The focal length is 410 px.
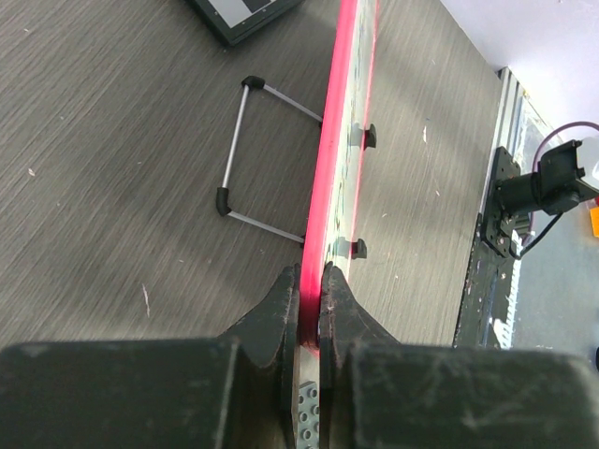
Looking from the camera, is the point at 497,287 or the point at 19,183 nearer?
the point at 19,183

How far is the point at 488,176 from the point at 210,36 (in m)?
0.499

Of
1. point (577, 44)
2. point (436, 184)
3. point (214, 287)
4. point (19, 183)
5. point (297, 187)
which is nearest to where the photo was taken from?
point (19, 183)

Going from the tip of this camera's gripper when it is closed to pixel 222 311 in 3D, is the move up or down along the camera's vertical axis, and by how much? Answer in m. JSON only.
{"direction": "down", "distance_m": 0.058}

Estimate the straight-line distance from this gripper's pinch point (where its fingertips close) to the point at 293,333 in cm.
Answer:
6.5

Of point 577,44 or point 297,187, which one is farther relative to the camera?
point 577,44

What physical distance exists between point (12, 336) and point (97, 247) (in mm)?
78

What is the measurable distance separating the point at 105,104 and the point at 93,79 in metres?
0.022

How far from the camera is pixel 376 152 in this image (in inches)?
20.37

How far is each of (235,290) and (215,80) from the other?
204 mm

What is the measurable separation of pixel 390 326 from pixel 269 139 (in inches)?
10.03

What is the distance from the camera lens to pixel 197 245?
354 mm

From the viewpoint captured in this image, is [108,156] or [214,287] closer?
[108,156]

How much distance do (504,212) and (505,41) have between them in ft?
1.181

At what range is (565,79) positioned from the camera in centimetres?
78.2

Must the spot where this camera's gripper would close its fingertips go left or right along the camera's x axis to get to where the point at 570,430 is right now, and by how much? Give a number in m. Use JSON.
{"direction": "right", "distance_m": 0.017}

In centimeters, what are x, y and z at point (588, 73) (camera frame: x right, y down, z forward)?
(55.8, -29.2, 75.6)

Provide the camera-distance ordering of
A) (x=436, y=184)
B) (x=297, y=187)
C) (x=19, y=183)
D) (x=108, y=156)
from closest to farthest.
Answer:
(x=19, y=183) → (x=108, y=156) → (x=297, y=187) → (x=436, y=184)

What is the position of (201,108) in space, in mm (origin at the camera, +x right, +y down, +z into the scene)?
(-91, -108, 383)

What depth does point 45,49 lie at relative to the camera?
0.315 m

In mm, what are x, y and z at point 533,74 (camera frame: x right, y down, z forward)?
(477, -305, 801)

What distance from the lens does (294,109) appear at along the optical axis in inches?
17.70

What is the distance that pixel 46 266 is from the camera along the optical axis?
0.287 m

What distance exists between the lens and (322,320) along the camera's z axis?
3.70 inches

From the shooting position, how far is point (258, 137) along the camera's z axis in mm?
415

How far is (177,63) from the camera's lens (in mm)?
378

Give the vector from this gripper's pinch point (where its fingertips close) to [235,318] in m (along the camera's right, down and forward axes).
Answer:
(-0.059, 0.065, 0.212)
